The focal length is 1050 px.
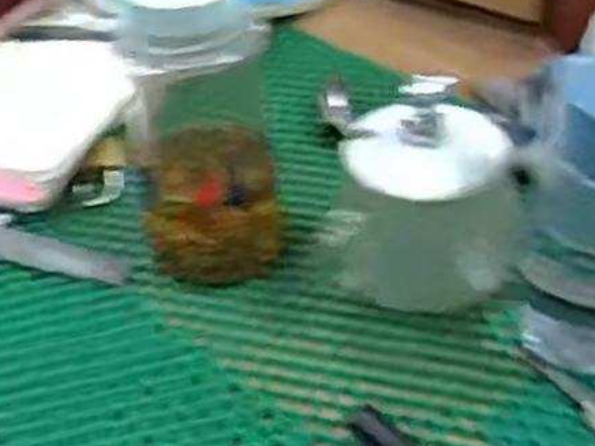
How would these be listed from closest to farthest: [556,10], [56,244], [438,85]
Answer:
[438,85]
[56,244]
[556,10]

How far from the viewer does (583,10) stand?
2.264 feet

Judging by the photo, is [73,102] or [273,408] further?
[73,102]

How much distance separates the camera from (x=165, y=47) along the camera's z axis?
1.672 feet

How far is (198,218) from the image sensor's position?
577mm

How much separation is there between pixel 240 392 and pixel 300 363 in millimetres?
39

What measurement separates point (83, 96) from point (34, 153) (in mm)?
53

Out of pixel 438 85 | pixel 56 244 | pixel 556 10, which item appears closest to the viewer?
pixel 438 85

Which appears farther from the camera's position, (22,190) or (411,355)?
(22,190)

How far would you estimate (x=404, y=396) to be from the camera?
0.529 m

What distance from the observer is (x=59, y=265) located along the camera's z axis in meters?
0.591

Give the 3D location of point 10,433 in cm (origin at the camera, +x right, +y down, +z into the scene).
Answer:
(-14.1, 10.3, 50.8)

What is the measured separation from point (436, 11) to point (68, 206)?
12.55 inches

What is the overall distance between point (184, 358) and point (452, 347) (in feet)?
0.449

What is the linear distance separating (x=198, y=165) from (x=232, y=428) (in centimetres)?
15.7

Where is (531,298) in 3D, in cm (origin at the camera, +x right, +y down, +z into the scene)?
(11.8, 3.8, 55.2)

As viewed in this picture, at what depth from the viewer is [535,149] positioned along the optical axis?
50.9cm

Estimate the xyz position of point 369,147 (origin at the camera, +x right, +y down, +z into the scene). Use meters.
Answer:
(0.035, -0.038, 0.534)

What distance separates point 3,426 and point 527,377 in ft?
0.849

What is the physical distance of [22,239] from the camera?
23.55 inches

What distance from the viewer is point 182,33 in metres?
0.505

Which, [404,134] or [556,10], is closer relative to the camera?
[404,134]

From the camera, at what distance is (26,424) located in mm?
512
